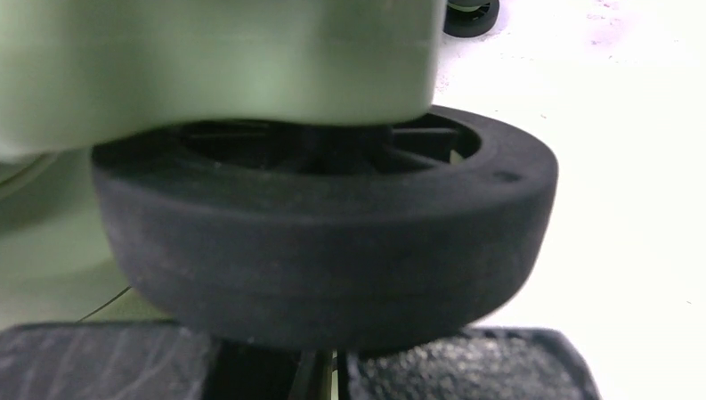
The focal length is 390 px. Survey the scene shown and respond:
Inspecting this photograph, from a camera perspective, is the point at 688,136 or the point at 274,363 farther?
the point at 688,136

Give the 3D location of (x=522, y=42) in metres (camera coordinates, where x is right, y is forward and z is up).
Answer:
(0.149, 0.340, 0.138)

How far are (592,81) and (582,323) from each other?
0.197 m

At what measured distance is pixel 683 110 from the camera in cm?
28.3

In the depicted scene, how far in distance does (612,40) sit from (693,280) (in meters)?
0.212

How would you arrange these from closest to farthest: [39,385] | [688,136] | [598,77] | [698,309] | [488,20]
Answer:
[39,385]
[698,309]
[688,136]
[598,77]
[488,20]

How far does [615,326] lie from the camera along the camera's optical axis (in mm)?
213

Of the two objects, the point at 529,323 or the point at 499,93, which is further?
the point at 499,93

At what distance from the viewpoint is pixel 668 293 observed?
0.719 ft

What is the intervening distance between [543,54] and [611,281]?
0.659ft

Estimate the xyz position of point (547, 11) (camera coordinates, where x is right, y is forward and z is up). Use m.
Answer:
(0.180, 0.357, 0.174)

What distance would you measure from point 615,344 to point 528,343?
9.01 inches

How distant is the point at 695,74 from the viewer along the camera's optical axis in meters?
0.298

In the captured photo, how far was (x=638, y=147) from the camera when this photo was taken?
0.271 meters

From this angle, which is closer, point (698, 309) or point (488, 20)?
point (698, 309)

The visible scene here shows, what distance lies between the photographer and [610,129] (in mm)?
282

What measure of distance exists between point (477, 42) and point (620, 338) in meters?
0.259

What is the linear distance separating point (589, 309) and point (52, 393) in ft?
0.829

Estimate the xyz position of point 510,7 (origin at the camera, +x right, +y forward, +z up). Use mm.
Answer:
(149, 366, 182)

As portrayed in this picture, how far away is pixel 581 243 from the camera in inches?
9.47

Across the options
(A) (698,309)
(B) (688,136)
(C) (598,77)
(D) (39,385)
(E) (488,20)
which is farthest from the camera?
(E) (488,20)

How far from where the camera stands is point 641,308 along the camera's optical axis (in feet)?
0.711

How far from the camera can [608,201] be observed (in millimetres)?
252
